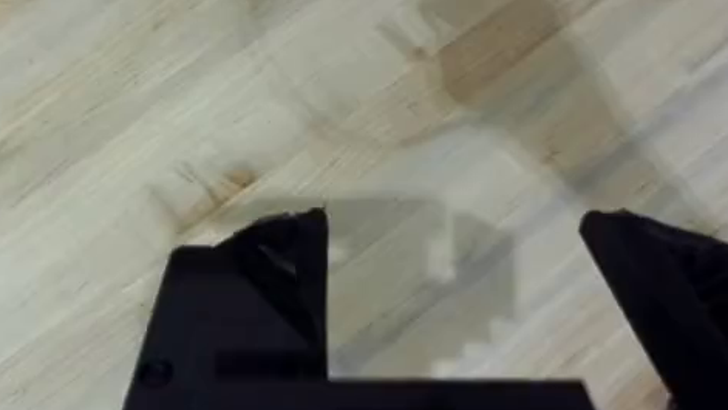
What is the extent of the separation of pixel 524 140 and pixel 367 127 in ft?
0.408

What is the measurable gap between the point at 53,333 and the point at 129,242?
0.275 ft

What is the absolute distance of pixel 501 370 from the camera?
43.3 centimetres

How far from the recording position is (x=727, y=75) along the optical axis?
0.471 metres

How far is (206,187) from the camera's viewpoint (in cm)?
42.1

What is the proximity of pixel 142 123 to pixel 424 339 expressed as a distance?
0.882 feet

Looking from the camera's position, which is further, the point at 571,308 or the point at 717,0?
the point at 717,0

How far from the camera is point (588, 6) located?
464mm

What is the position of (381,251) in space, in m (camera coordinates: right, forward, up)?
(0.012, 0.430, -0.035)

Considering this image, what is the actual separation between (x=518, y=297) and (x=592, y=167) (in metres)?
0.118

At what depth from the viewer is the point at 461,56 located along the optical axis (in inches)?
17.71

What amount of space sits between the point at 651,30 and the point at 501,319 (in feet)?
0.868

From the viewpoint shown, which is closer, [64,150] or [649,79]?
[64,150]

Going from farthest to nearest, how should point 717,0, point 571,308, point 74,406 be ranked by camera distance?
point 717,0
point 571,308
point 74,406

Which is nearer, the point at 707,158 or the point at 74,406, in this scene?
the point at 74,406

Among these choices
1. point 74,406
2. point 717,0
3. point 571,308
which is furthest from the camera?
point 717,0

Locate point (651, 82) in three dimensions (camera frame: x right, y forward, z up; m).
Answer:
(0.230, 0.464, 0.098)

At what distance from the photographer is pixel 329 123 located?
43.5cm

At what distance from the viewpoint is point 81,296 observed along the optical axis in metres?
0.405

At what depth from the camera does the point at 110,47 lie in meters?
0.422

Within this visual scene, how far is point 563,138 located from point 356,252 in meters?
0.187

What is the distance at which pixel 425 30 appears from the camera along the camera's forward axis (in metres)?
0.449

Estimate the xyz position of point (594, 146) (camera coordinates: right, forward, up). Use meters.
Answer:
(0.181, 0.455, 0.047)
